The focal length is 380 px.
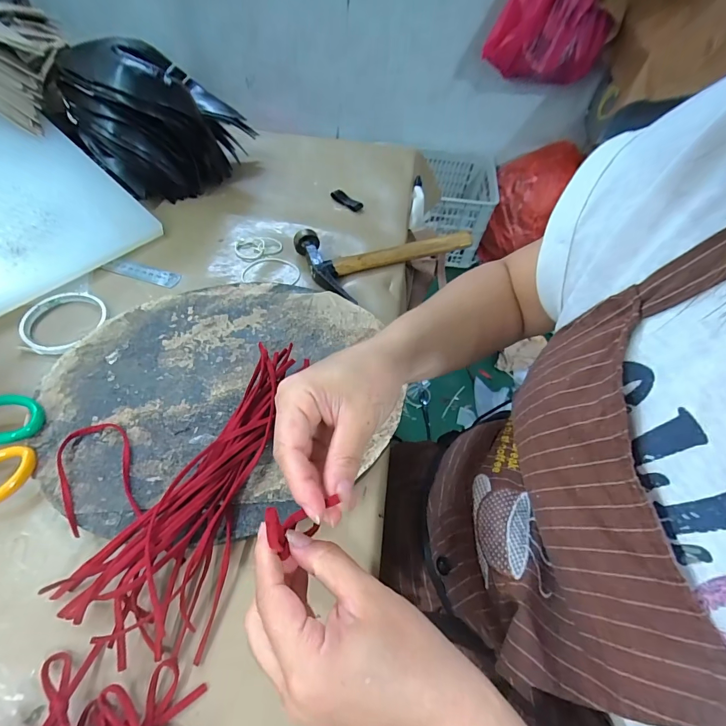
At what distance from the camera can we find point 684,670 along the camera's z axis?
16.7 centimetres

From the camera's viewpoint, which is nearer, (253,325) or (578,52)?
(253,325)

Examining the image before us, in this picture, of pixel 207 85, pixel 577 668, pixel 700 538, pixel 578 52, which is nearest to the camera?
pixel 700 538

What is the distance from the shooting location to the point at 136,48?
494mm

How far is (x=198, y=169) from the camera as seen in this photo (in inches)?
21.37

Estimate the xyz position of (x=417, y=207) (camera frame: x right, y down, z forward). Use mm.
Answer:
(83, -243, 613)

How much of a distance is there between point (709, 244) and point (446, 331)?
152 millimetres

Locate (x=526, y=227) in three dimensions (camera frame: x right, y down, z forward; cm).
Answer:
(55.7, -46.3, 136.8)

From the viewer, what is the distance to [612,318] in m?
0.238

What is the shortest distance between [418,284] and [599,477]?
42.1cm

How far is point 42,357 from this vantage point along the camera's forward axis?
0.382 metres

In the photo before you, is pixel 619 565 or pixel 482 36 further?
pixel 482 36

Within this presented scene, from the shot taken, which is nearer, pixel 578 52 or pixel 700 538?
pixel 700 538

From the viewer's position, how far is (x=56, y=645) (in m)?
0.251

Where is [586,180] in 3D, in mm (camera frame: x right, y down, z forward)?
(157, -128, 285)

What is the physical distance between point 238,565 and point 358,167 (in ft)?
1.933

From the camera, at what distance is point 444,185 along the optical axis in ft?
5.136

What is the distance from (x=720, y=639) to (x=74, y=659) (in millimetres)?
372

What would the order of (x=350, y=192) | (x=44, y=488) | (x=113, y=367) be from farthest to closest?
(x=350, y=192) → (x=113, y=367) → (x=44, y=488)

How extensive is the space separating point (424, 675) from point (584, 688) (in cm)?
11.8

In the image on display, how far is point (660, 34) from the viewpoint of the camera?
38.34 inches

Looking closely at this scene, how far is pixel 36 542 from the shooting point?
11.19 inches

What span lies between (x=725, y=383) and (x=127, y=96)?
61.4 cm
